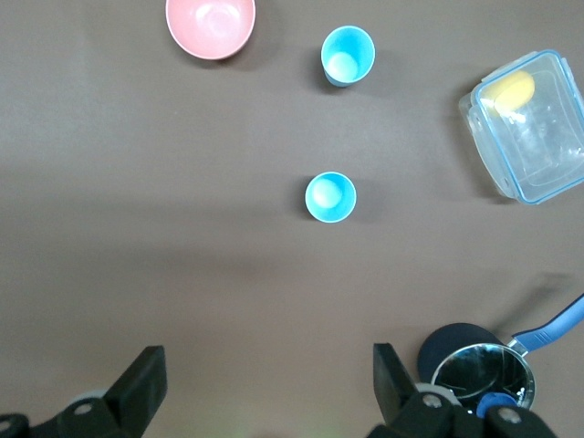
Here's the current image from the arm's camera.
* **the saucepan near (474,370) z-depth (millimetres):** 575
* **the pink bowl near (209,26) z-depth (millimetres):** 566
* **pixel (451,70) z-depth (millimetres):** 570
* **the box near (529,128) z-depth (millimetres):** 529
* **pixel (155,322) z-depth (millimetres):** 665
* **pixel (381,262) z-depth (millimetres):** 632
